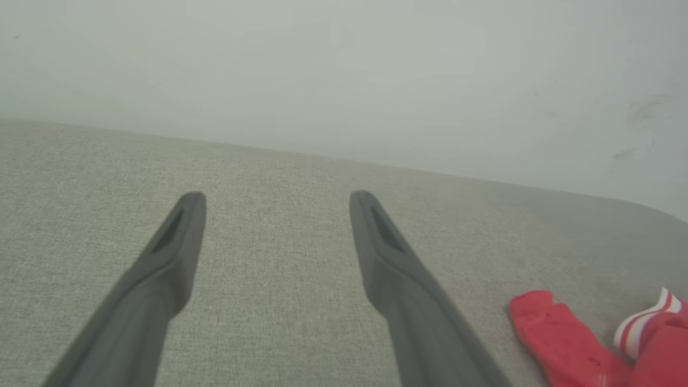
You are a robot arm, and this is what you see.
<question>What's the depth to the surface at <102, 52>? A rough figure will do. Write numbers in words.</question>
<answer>forty-seven centimetres</answer>
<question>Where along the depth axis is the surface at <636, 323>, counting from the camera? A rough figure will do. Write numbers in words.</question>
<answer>twenty-eight centimetres</answer>
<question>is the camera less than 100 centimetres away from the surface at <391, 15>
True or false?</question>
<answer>true</answer>
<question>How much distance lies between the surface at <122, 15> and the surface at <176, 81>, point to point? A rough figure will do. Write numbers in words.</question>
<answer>eleven centimetres</answer>
